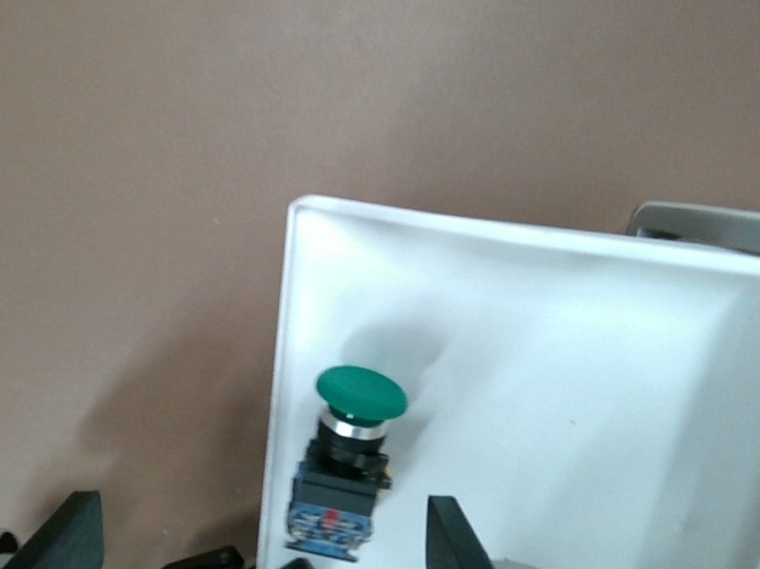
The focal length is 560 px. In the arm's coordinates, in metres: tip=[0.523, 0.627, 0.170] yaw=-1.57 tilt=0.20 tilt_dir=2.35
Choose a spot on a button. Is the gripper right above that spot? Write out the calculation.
Button: pixel (345, 456)
Where the gripper would land: (311, 378)
Offset right in the picture ≈ 0.018 m
Offset up in the picture ≈ -0.025 m
Picture right, in the arm's axes = (cos(yaw), sin(yaw)) = (cos(-1.57), sin(-1.57)) = (0.001, -1.000)
Picture up, in the arm's axes = (-sin(yaw), cos(yaw)) = (1.000, 0.001)
Move = offset right × picture right + offset up × picture up = 0.018 × (0.001, -1.000) + (-0.025) × (1.000, 0.001) = (-0.025, -0.018) m
New position = tip + move = (0.523, 0.627) + (-0.025, -0.018) = (0.498, 0.609) m
Distance to move = √((-0.025)² + (-0.018)²) = 0.031 m
Lined up (within 0.02 m)? 0.031 ≥ 0.02, so no
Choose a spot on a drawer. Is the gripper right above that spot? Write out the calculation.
Drawer: pixel (531, 335)
Where the gripper would land: (311, 378)
Offset right in the picture ≈ 0.097 m
Offset up in the picture ≈ 0.025 m
Picture right, in the arm's axes = (cos(yaw), sin(yaw)) = (cos(-1.57), sin(-1.57)) = (0.001, -1.000)
Picture up, in the arm's axes = (-sin(yaw), cos(yaw)) = (1.000, 0.001)
Move = offset right × picture right + offset up × picture up = 0.097 × (0.001, -1.000) + 0.025 × (1.000, 0.001) = (0.025, -0.097) m
New position = tip + move = (0.523, 0.627) + (0.025, -0.097) = (0.548, 0.530) m
Distance to move = √(0.025² + (-0.097)²) = 0.100 m
Lined up (within 0.02 m)? 0.100 ≥ 0.02, so no
